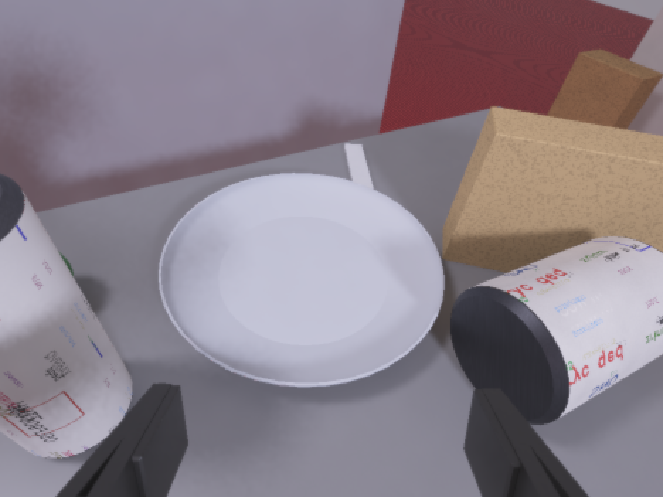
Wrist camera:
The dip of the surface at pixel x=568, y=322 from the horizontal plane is 16 deg.
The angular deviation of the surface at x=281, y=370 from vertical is 64 deg.
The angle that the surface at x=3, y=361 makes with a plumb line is 0 deg.
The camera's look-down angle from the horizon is 45 deg.
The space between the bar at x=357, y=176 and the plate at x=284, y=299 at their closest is 1.9 cm.
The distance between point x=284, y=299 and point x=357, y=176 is 15.5 cm.
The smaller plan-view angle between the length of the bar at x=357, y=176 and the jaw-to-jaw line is 85 deg.
